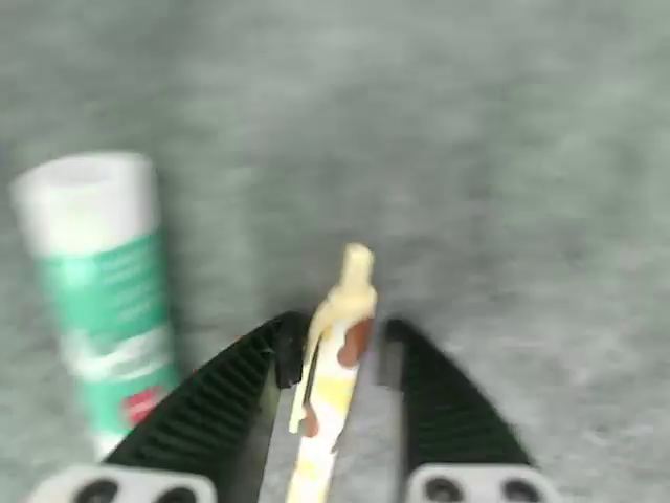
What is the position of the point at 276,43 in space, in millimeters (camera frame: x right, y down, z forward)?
(-12, -37, 85)

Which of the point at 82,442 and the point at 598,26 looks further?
the point at 82,442

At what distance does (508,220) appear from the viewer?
0.102 m

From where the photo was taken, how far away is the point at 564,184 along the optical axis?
0.098 m

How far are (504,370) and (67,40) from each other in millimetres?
120

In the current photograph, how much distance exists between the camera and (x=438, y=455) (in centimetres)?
8.2

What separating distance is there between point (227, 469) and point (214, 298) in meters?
0.042

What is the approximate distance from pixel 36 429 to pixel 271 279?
0.084 metres

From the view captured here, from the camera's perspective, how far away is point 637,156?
0.096m

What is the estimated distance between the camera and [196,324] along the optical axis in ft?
0.373

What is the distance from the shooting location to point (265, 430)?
100 millimetres

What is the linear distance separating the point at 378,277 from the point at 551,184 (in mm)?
42

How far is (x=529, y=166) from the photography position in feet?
0.316

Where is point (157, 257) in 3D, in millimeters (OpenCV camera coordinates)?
(-39, 1, 98)

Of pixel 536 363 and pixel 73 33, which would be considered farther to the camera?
pixel 536 363

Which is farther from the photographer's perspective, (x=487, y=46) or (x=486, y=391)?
(x=486, y=391)

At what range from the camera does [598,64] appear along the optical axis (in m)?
0.087
